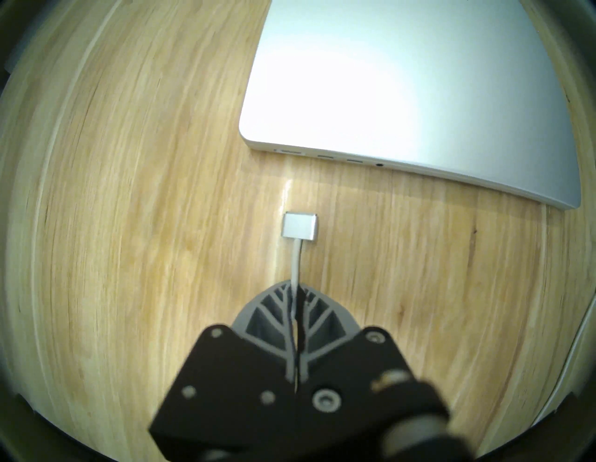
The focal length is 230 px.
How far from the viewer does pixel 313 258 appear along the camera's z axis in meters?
0.120

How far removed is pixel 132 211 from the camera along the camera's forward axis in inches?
5.06

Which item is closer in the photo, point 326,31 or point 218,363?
point 218,363

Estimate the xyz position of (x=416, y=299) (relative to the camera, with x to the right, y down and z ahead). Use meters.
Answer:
(0.065, 0.040, 0.115)

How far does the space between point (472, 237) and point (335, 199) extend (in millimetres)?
80

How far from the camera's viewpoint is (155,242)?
126mm

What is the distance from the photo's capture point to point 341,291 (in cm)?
11.8

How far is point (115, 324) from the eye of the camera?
124 mm

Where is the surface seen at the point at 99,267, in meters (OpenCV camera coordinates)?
(-0.125, 0.027, 0.127)

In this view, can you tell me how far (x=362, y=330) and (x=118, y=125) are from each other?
186 millimetres

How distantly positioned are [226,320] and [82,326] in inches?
4.32

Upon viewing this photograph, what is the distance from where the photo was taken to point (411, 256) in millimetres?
117

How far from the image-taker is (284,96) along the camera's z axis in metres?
0.111

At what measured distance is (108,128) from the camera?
13.5 cm

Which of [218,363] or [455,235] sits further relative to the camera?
[455,235]

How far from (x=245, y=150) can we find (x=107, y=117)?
0.109 m
